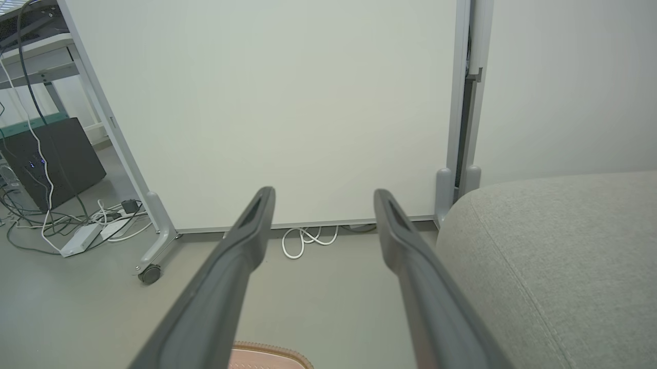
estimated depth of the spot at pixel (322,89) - 64.8 centimeters
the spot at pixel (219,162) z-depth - 78.0 centimeters
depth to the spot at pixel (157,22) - 60.8 centimeters
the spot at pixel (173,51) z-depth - 63.8 centimeters
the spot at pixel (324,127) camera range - 69.3 centimeters
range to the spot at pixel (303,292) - 70.2 centimeters
